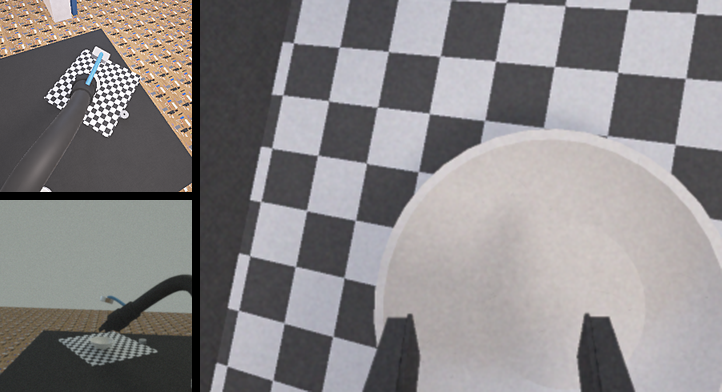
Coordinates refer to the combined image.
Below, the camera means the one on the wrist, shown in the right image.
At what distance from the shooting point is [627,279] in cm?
17.9

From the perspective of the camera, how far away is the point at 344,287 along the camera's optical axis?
21.9cm

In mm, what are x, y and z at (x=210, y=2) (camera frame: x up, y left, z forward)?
(87, 111, 257)

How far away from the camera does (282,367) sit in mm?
225

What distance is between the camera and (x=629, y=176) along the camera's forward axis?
16.2cm

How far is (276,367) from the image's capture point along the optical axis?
22.6 cm

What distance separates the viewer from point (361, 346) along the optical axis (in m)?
0.214

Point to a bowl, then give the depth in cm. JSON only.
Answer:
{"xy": [526, 294], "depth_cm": 19.0}

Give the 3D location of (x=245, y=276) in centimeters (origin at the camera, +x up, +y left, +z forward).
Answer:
(-3.2, 8.7, 23.5)

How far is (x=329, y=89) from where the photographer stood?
9.03 inches

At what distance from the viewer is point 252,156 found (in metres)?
0.241
